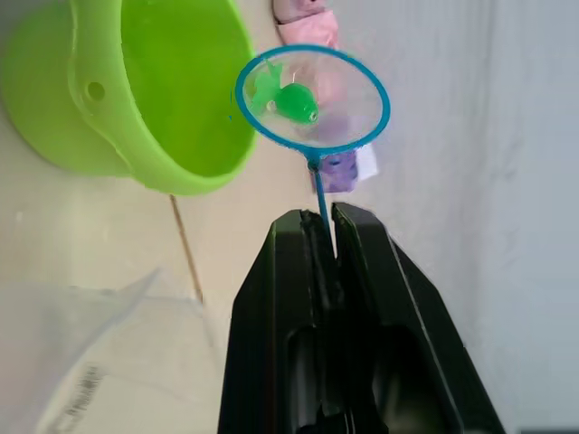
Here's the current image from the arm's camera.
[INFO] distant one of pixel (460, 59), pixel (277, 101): pixel (460, 59)
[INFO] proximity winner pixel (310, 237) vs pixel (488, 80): pixel (310, 237)
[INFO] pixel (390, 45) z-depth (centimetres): 51.2
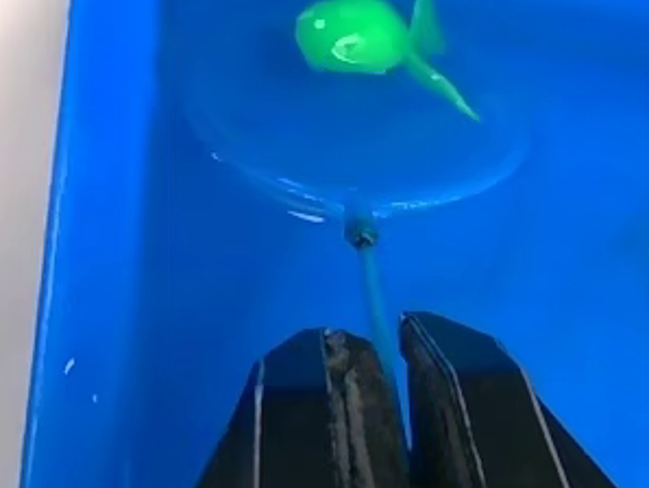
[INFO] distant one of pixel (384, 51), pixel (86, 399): pixel (384, 51)
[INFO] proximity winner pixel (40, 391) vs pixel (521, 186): pixel (40, 391)
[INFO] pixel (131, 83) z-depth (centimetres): 10.2
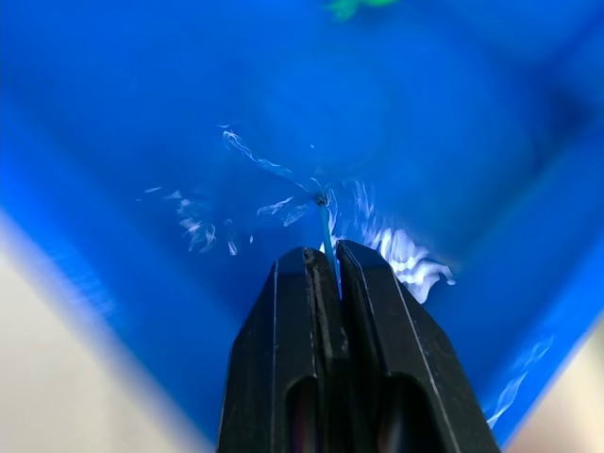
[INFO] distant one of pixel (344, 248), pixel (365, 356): pixel (344, 248)
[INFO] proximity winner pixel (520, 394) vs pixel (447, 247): pixel (520, 394)
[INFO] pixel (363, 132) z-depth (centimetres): 14.1
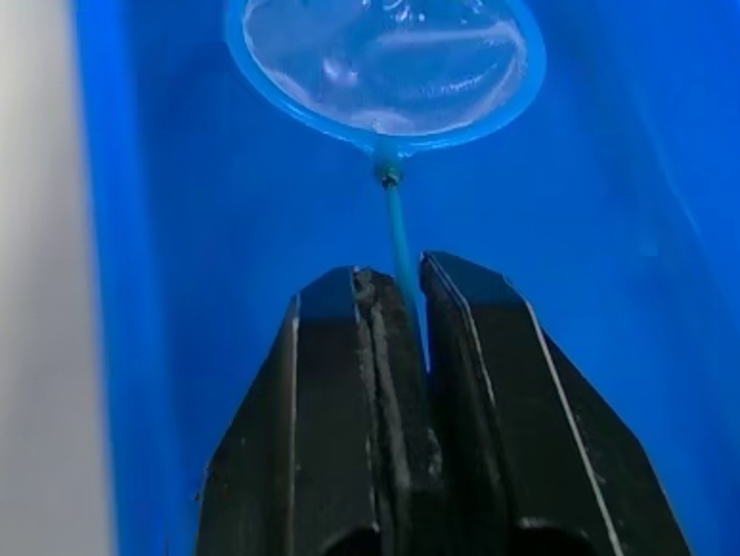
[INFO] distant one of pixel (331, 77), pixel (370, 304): pixel (331, 77)
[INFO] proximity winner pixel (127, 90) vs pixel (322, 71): pixel (127, 90)
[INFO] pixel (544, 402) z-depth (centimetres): 6.6
